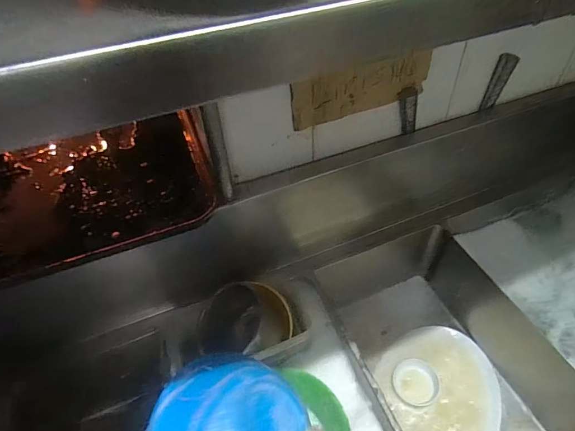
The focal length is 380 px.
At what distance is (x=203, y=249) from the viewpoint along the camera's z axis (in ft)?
2.878

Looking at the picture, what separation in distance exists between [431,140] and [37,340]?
0.844m

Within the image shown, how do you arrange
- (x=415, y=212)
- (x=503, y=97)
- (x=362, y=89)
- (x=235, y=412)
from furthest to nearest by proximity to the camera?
(x=415, y=212), (x=503, y=97), (x=362, y=89), (x=235, y=412)

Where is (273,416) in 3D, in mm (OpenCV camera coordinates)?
(-15, 227, 425)

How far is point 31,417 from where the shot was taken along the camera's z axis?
65.6cm

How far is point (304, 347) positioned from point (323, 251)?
245 mm

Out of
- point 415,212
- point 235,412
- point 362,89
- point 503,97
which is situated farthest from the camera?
point 415,212

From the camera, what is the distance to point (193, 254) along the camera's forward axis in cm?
87.3

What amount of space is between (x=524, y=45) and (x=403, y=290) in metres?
0.600

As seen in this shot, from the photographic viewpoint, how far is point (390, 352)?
2.848 ft

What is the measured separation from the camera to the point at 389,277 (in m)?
0.968

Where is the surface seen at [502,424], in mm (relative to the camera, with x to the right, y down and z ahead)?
(440, 427, 747)

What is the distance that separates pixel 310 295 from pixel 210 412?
378mm

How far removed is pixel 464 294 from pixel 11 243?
0.896 meters

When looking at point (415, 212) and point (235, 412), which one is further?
point (415, 212)

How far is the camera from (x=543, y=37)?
711 millimetres

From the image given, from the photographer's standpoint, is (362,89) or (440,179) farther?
(440,179)

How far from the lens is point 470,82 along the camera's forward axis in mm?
716

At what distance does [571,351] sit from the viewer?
0.756 metres

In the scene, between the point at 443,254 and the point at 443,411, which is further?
the point at 443,254

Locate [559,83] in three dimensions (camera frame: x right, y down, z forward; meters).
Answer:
(0.608, -0.295, 0.810)

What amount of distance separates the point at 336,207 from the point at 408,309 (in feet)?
1.092

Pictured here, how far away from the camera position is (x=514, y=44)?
2.325 feet
